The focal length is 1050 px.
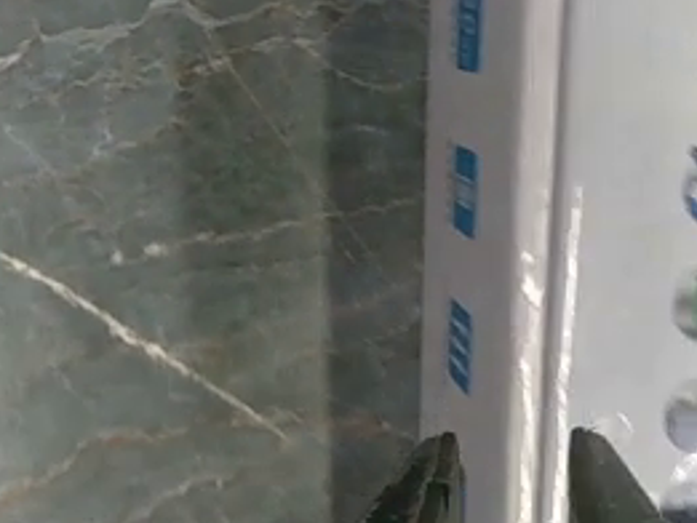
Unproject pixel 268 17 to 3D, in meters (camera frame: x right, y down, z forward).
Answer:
(-0.014, -0.047, 0.209)

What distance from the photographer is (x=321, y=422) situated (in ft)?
0.75

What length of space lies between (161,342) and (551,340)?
8.5cm

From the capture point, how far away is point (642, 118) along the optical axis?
6.43 inches

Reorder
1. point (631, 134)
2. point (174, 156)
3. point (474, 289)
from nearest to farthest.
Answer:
point (631, 134) → point (474, 289) → point (174, 156)

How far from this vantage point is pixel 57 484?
0.717 ft

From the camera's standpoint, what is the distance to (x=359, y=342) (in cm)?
22.6

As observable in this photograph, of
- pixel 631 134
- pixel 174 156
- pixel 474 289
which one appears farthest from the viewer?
pixel 174 156

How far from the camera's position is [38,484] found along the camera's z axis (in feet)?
0.71

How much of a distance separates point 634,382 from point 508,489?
0.091ft

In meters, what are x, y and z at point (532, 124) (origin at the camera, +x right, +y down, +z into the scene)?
(0.029, -0.021, 0.162)

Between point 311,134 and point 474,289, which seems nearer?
point 474,289

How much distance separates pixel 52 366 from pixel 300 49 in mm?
78

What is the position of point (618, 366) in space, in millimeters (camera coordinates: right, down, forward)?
(45, 18, 170)

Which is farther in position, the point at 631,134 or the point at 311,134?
the point at 311,134

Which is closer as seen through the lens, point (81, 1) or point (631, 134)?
point (631, 134)

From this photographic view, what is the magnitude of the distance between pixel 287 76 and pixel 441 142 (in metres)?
0.04

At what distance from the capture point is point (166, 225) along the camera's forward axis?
0.21m

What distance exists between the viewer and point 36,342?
21.2cm

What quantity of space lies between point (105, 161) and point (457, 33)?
0.07 m

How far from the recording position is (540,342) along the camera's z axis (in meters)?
0.17

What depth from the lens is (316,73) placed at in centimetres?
21.3

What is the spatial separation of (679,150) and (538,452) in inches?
2.15
